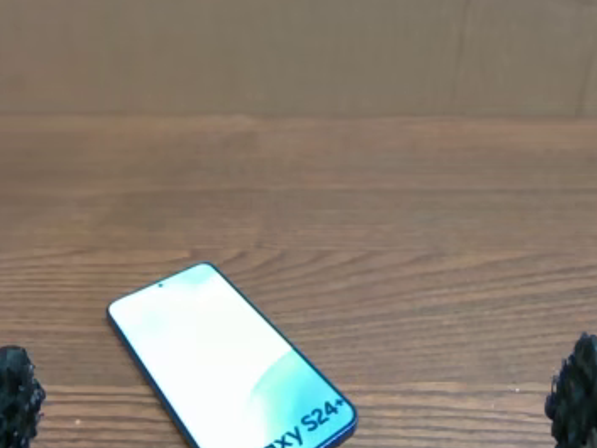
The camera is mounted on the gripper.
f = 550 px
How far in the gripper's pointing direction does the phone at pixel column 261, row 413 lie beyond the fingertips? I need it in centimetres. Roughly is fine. It's 12 centimetres.
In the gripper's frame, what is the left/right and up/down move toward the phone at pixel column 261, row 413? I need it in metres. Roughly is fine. Go 0.02 metres left and 0.15 metres down.
